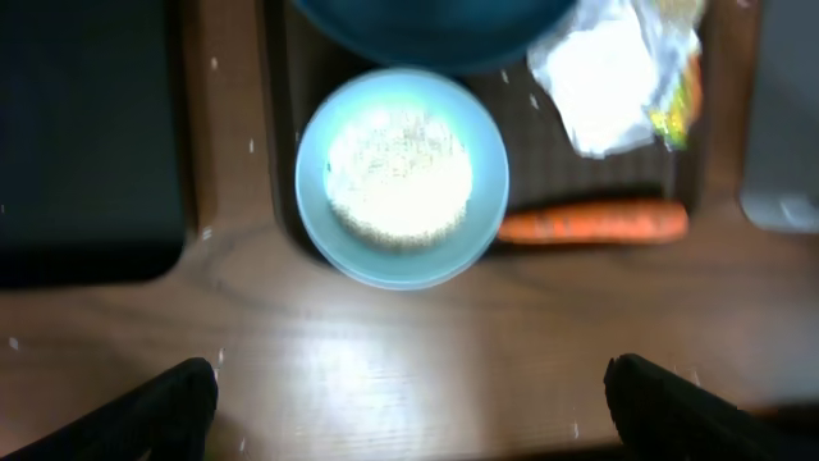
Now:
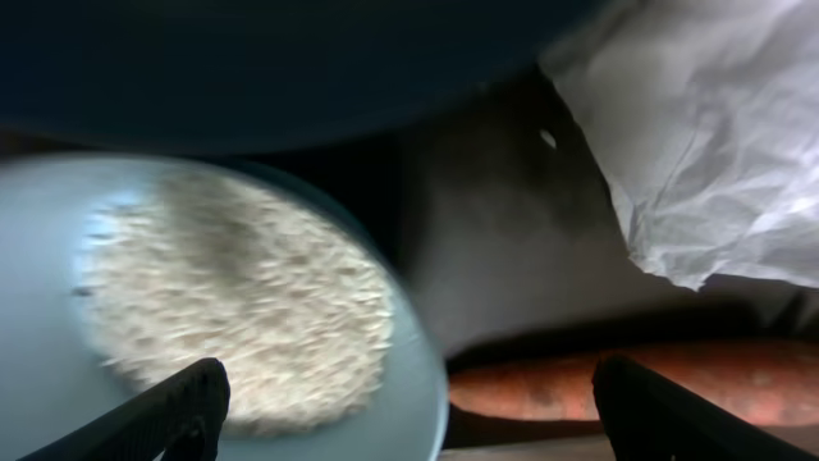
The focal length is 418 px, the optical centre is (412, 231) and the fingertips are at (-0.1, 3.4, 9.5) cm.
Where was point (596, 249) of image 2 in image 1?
[559, 156]
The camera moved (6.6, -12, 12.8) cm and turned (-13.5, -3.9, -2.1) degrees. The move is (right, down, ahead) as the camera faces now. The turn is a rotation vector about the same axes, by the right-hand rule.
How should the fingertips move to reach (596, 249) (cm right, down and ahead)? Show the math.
In image 1: (559, 156)
Lens distortion: small
Corrected for the turn = (559, 156) rotated by (13.5, 3.9, 2.1) degrees = (609, 51)
Shift in y = 51 - 249 = -198 px
Pixels from centre = 51 - 231 = -180 px
Depth = (focal length * move down - pixels from centre * move ahead) / shift = (418 * (-12) - (-180) * 12.8) / (-198) = (-5016 - (-2304)) / (-198) = -2712 / (-198) = 13.7 cm
Right of the camera = (x - centre x) * depth / focal length = (596 - 412) * 13.7 / 418 = 6.0 cm
Down from the camera = (y - centre y) * depth / focal length = (249 - 231) * 13.7 / 418 = 0.6 cm
Offset = (right, down, depth) - fingertips = (6.0, 0.6, 13.7) - (-0.1, 3.4, 9.5) = (6.1, -2.8, 4.2) cm
Would the fingertips close on that exact spot? no
